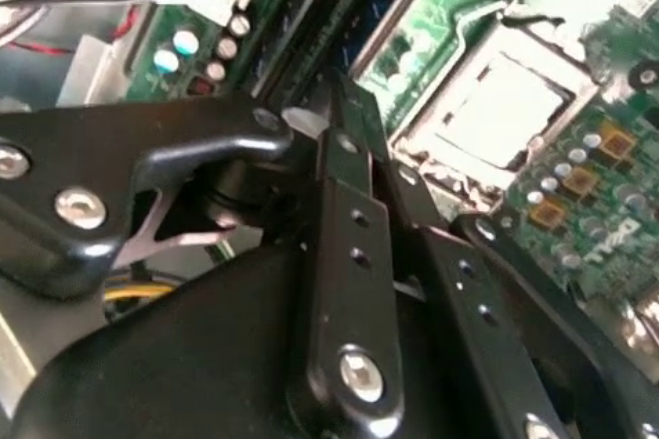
How wide is the processor socket at pixel [517, 91], so I know how far to open the claw? Answer in centimeters. ~5.8 centimeters
